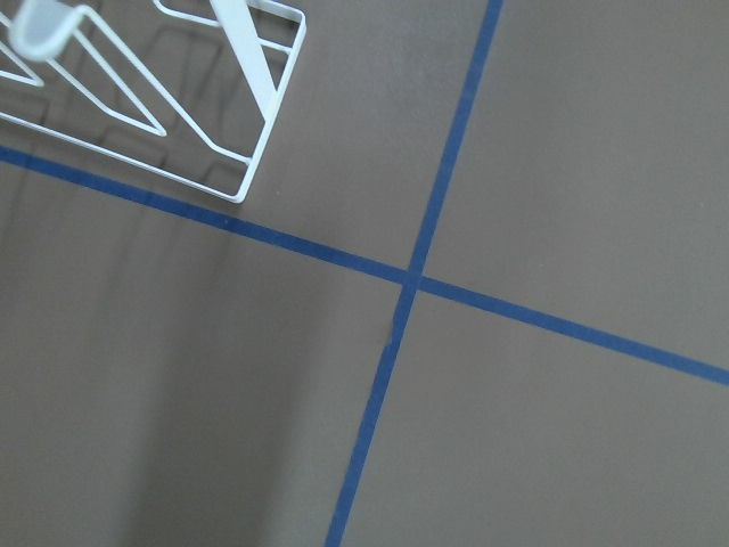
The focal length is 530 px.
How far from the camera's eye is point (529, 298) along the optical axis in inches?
13.81

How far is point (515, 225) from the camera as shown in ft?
1.16

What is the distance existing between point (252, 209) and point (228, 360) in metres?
0.10

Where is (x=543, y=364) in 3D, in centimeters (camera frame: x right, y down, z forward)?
(11.8, 6.1, 34.9)

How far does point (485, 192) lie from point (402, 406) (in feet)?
0.50

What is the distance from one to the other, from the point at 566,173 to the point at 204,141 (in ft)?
0.80

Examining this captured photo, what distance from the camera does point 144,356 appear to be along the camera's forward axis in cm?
34.1

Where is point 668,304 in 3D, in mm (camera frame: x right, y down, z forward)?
(203, 22, 353)

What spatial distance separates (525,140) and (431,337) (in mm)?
148

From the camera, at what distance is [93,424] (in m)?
0.34

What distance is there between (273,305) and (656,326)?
0.838 feet

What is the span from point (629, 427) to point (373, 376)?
173mm

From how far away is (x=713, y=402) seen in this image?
35.0cm

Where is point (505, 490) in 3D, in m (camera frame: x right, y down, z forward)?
(0.091, 0.143, 0.343)

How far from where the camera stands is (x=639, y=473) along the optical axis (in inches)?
13.63

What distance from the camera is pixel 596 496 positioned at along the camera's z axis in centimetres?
34.4

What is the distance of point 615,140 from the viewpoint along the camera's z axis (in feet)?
1.18

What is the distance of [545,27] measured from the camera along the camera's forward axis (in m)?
0.36

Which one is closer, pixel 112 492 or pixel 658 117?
pixel 112 492
